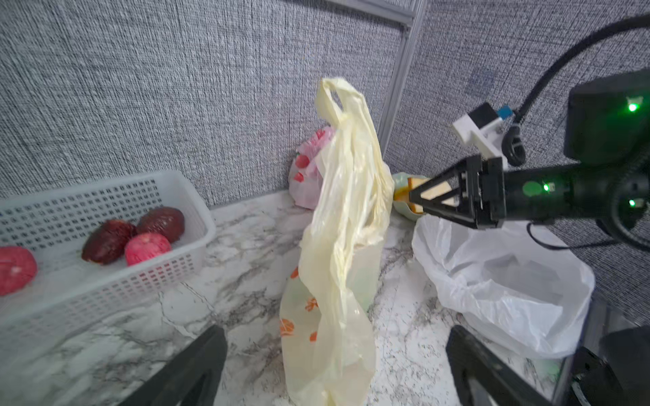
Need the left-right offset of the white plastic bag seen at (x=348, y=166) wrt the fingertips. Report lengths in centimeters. 1.4 centimeters right.
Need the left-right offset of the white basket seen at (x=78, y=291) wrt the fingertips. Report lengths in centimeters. 32.5 centimeters left.
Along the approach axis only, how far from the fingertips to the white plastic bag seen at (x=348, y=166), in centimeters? 12.3 centimeters more.
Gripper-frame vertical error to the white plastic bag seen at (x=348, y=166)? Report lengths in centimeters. The gripper should go 2.9 centimeters up.
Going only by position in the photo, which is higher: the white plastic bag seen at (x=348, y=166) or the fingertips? The white plastic bag seen at (x=348, y=166) is higher in the photo.
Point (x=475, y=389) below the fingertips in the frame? Yes.
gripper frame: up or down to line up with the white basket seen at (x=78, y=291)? Move down.
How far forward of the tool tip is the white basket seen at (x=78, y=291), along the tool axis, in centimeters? Around 15.1 centimeters forward.
